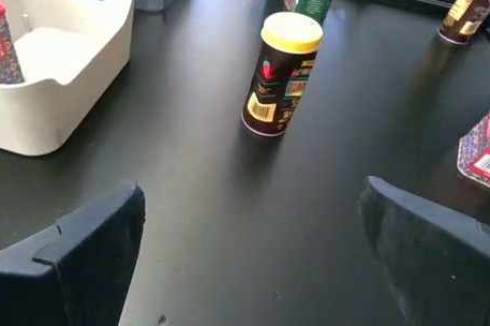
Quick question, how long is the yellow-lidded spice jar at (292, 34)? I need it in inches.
4.5 in
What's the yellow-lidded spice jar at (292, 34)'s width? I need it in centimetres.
4.5 cm
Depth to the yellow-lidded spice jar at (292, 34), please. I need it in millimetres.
273 mm
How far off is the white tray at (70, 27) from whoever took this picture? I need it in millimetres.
404 mm
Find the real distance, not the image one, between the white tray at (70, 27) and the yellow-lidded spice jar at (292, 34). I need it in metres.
0.271 m
